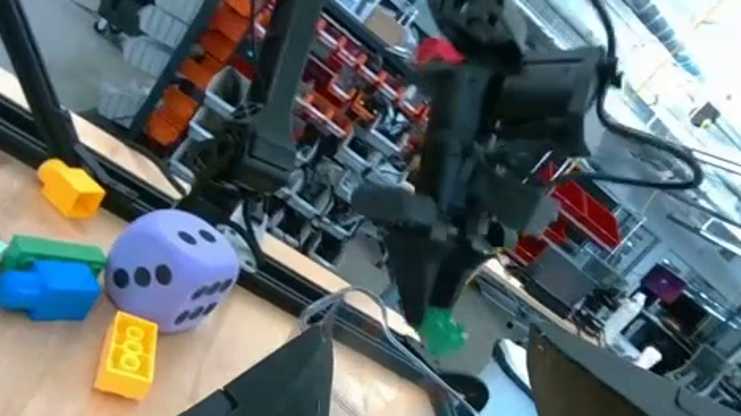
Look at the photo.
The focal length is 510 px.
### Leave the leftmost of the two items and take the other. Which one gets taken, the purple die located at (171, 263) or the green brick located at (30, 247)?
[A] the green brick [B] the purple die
B

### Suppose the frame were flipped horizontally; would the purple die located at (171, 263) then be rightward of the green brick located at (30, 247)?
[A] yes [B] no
B

